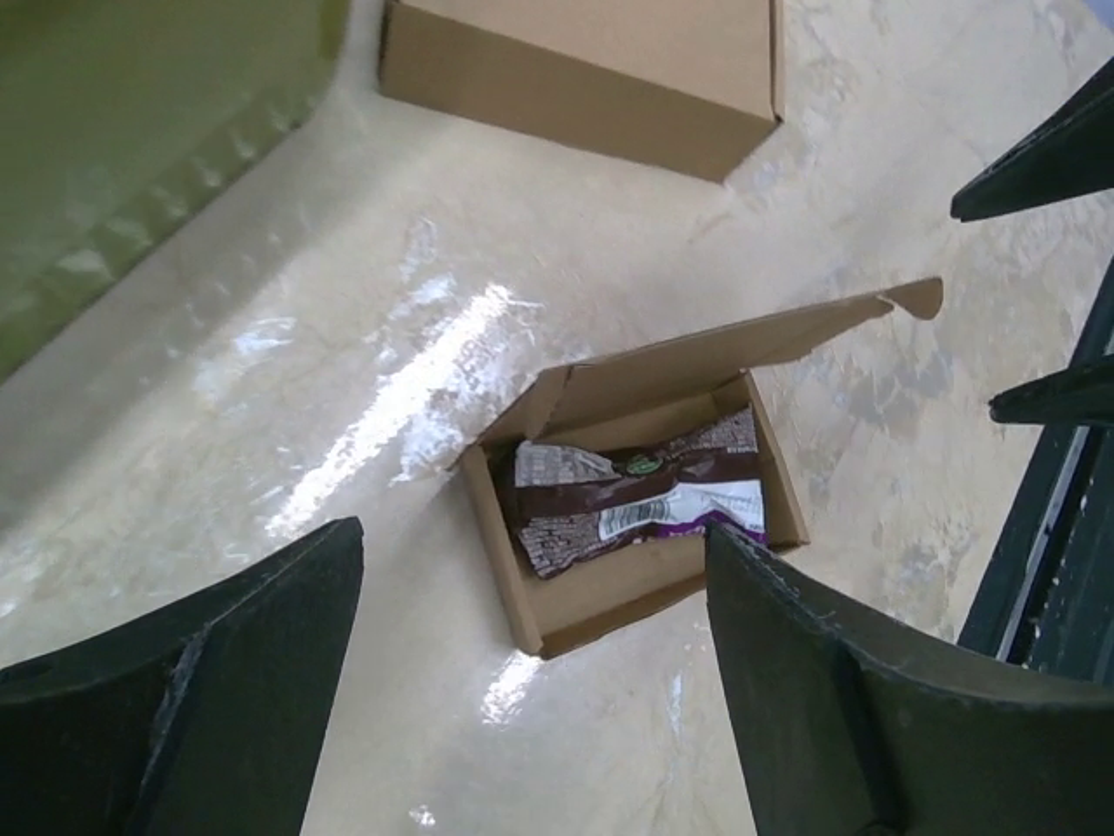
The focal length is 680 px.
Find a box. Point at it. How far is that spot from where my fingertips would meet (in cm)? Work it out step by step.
Where the fingertips would meet: pixel (530, 536), depth ≈ 14.8 cm
Box: pixel (655, 82), depth ≈ 29.4 cm
Forward = object depth − fingertip depth = 29.4 − 14.8 = 14.6 cm
Right of the fingertips ≈ 4.6 cm
Down from the fingertips ≈ -17.3 cm
Total distance = √(forward² + right² + down²) = √(14.6² + 4.6² + (-17.3)²) = 23.1 cm
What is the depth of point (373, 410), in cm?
27.2
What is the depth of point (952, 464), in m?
0.372
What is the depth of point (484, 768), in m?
0.256
